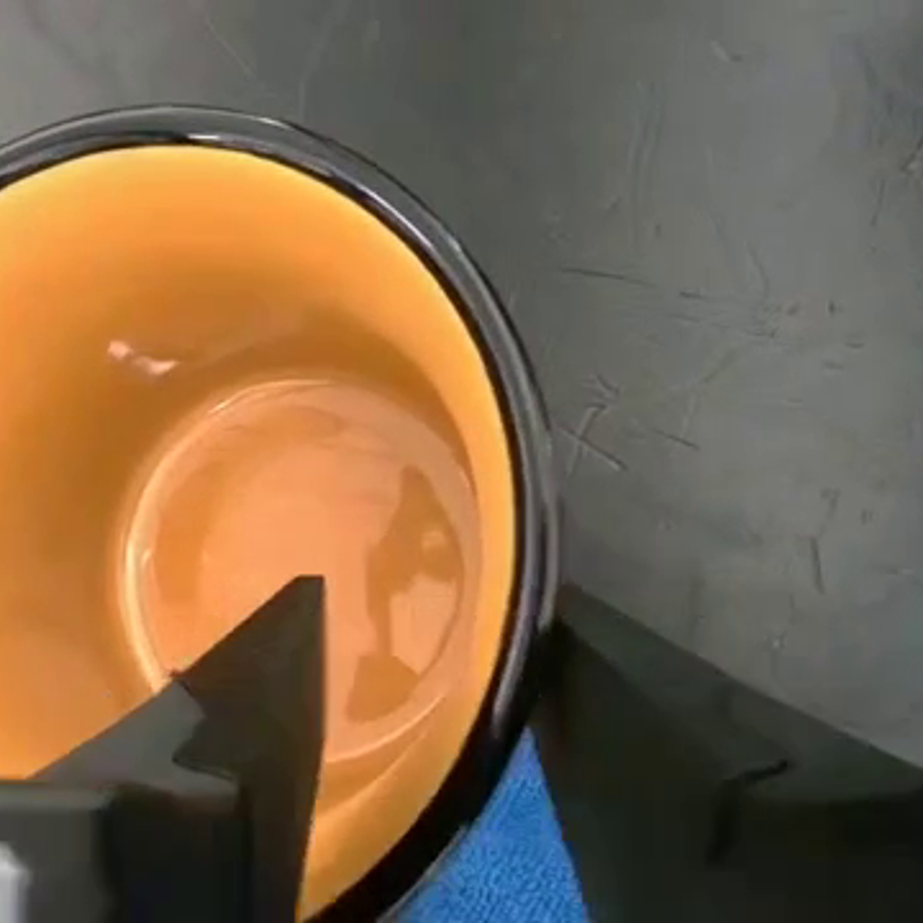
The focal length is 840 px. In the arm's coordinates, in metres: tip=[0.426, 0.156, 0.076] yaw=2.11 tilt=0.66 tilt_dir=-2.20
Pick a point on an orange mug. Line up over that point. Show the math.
Orange mug: at (157, 393)
Going straight down, the gripper lands at: (472, 621)
Error right in the picture ≈ -0.056 m
Error up in the picture ≈ 0.044 m
Picture right, in the arm's axes = (cos(yaw), sin(yaw)) = (cos(2.11), sin(2.11)) = (-0.513, 0.858)
Picture up, in the arm's axes = (-sin(yaw), cos(yaw)) = (-0.858, -0.513)
Move = error right * picture right + error up * picture up = -0.056 * (-0.513, 0.858) + 0.044 * (-0.858, -0.513) = (-0.009, -0.071) m
Target = tip + move = (0.426, 0.156) + (-0.009, -0.071) = (0.417, 0.085) m
Distance to move = sqrt((-0.009)^2 + (-0.071)^2) = 0.072 m
Lined up before moving (within 0.02 m)? 0.072 >= 0.02, so no
